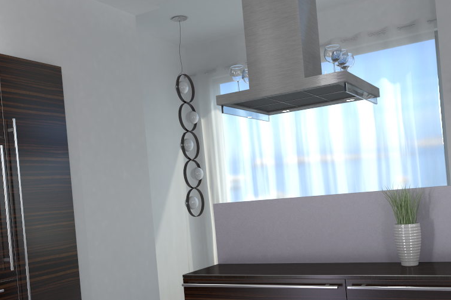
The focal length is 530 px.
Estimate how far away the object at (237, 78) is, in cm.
401.1
